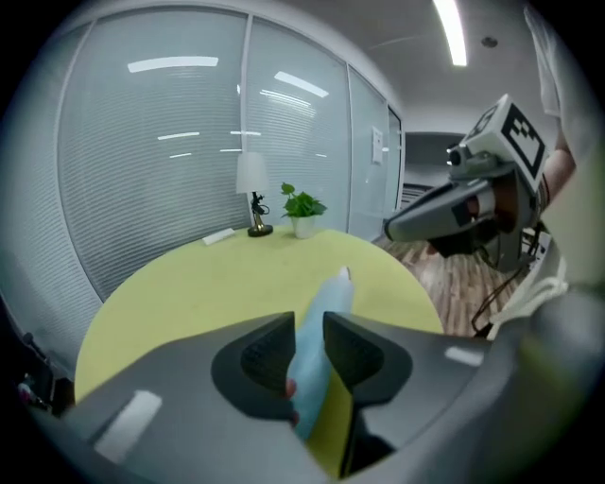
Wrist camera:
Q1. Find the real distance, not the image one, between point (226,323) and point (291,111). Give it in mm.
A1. 1219 millimeters

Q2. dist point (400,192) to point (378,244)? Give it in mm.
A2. 1503 millimeters

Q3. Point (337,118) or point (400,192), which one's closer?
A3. point (337,118)

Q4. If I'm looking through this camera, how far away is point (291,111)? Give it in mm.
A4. 791 millimeters

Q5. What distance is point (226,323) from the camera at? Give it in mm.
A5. 230 millimeters

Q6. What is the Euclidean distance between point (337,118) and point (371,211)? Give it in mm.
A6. 1354 millimeters

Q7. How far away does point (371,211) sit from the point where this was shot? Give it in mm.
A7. 2003 millimeters

